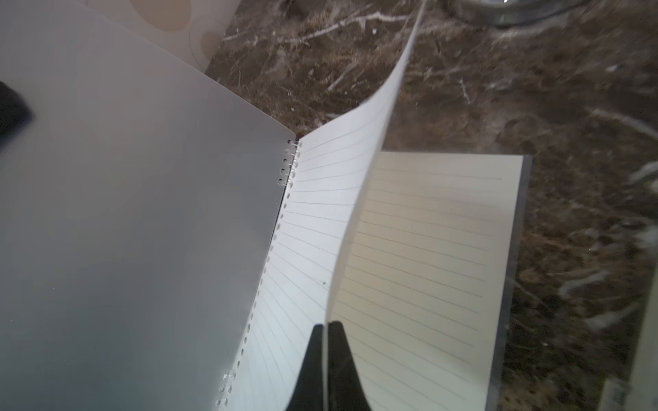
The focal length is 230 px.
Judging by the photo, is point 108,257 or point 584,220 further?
point 108,257

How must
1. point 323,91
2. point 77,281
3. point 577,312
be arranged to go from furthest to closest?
point 323,91 → point 77,281 → point 577,312

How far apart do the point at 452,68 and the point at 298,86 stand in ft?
0.575

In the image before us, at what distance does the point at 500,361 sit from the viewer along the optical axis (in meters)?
0.129

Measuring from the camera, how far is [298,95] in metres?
0.287

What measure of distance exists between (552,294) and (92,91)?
0.291 metres

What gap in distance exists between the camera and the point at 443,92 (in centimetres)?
19.3

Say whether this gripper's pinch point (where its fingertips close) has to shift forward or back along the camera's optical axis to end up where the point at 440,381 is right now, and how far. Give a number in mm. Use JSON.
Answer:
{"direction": "forward", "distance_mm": 45}

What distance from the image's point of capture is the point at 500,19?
18.2cm

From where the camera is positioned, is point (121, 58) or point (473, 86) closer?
point (121, 58)

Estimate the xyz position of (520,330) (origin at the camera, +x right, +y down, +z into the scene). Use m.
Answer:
(0.108, 0.066, 0.129)

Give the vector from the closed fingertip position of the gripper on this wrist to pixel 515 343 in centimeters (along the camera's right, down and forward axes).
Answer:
(10.5, 2.2, 3.3)

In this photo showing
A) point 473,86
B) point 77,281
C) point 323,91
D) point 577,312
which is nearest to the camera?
point 577,312

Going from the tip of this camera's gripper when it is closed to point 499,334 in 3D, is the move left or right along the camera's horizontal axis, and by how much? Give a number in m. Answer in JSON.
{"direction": "right", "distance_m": 0.099}

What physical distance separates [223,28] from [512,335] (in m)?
0.674

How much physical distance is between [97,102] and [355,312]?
0.216 metres

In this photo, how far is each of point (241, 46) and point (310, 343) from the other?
471mm

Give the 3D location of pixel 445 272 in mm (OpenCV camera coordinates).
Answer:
(80, 43, 155)

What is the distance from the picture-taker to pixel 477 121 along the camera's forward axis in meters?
0.173

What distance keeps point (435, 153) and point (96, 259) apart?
24.6cm

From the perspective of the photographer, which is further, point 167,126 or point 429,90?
point 429,90

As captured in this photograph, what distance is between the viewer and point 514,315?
5.19 inches

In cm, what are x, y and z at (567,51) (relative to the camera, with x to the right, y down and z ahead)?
(16.4, -9.8, 15.7)

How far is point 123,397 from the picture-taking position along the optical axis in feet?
0.522

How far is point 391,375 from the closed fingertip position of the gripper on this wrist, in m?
0.092

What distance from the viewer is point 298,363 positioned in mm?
179

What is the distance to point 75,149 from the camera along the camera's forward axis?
0.451 ft
